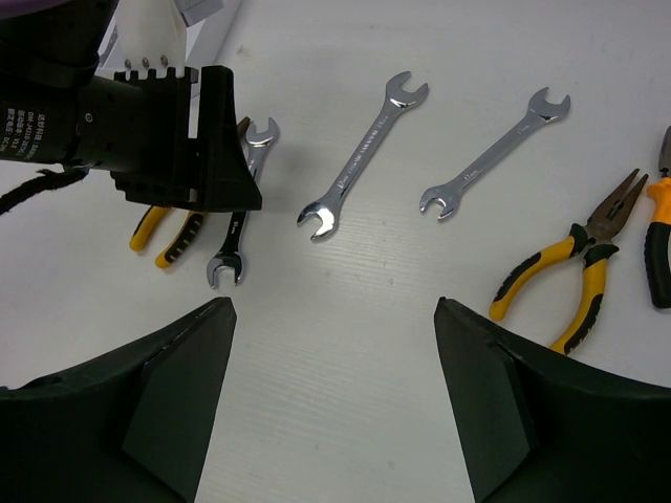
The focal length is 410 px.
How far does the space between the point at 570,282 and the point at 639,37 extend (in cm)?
22.9

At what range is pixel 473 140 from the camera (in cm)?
34.8

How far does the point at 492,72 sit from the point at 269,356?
0.312m

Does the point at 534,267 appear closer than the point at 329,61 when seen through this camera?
Yes

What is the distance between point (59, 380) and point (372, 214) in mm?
289

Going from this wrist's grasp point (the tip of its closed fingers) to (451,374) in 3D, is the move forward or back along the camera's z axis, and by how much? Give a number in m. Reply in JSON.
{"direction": "back", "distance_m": 0.022}

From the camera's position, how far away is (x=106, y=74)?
0.431 meters

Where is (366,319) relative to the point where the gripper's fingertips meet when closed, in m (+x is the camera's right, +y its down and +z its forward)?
(0.027, 0.032, 0.169)

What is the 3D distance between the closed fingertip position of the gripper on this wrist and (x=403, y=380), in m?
0.173

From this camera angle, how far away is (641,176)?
30.7 centimetres

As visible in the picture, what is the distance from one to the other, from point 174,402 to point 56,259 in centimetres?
38.8

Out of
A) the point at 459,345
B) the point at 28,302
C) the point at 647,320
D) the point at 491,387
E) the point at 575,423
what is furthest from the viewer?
the point at 28,302

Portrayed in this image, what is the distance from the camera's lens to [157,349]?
0.095 meters

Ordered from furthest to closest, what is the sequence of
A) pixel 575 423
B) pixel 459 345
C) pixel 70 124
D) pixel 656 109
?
pixel 656 109 → pixel 70 124 → pixel 459 345 → pixel 575 423

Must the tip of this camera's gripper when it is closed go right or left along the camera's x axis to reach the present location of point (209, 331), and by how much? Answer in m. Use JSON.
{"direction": "left", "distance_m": 0.036}

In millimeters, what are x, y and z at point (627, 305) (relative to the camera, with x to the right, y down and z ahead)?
(204, 38, 282)

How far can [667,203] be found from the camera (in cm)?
28.7

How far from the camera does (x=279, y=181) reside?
1.234 ft

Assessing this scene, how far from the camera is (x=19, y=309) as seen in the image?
0.393m

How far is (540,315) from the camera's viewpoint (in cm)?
29.1

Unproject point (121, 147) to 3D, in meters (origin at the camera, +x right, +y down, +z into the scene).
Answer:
(-0.127, -0.062, 0.247)

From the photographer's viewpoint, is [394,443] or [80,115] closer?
[80,115]

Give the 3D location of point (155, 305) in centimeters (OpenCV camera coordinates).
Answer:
(-15.5, 4.9, 36.2)

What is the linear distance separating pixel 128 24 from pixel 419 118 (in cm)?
23.5

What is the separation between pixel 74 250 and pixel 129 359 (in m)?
0.377

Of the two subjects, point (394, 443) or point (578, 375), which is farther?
point (394, 443)

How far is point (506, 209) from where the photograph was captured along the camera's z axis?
32.2 centimetres
